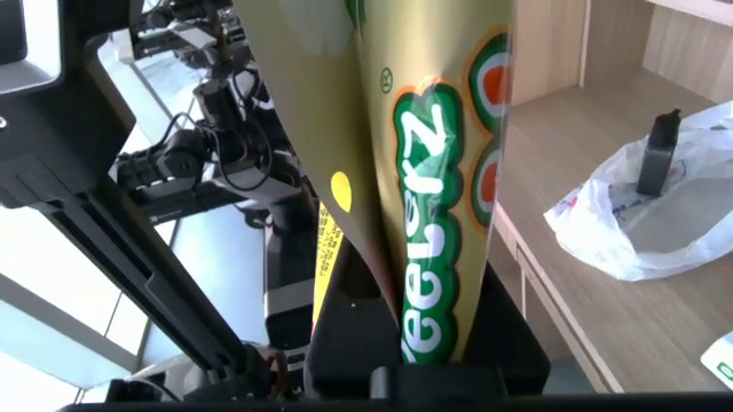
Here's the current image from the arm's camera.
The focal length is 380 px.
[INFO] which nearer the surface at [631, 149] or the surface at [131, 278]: The surface at [131, 278]
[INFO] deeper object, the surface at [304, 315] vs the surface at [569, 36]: The surface at [569, 36]
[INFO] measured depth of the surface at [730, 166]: 56.4 cm
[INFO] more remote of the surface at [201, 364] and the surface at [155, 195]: The surface at [155, 195]
